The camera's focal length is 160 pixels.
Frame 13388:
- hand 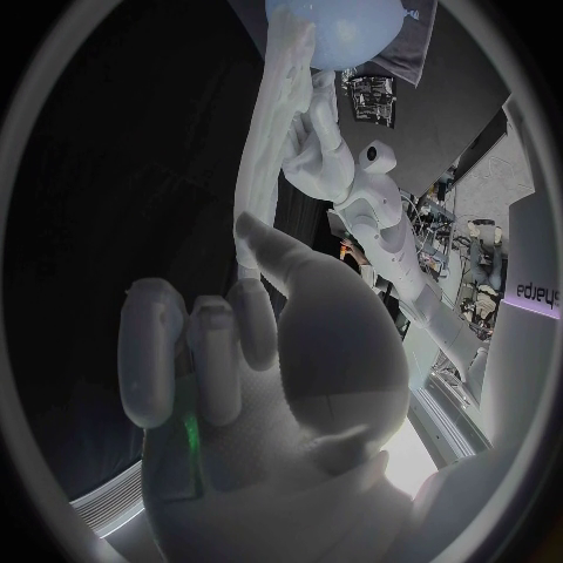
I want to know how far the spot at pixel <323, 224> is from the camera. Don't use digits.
two hundred seventy-one centimetres
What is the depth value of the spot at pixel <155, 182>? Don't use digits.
thirty-seven centimetres
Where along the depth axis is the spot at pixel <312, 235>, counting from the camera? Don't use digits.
two hundred fifty-nine centimetres
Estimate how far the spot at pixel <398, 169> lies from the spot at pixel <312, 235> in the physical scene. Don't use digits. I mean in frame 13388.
two hundred sixteen centimetres
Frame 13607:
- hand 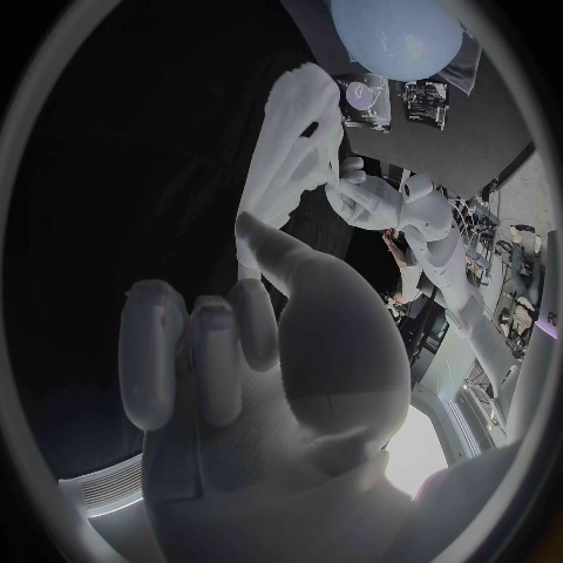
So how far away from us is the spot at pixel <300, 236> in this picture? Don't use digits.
one hundred seventeen centimetres
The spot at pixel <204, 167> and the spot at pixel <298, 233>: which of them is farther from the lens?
the spot at pixel <298, 233>
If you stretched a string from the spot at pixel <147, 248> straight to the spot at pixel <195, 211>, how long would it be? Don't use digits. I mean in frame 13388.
twenty-two centimetres
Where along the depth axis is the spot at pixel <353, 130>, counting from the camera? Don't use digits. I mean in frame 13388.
forty-one centimetres
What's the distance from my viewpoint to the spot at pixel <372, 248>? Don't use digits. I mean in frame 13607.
two hundred thirty-six centimetres
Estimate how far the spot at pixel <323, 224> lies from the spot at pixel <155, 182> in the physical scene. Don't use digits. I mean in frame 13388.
two hundred seventy centimetres
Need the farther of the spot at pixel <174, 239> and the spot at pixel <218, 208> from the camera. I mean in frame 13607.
the spot at pixel <218, 208>
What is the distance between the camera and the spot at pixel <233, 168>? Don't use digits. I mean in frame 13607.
fifty centimetres
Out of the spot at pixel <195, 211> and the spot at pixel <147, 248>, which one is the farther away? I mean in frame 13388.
the spot at pixel <195, 211>
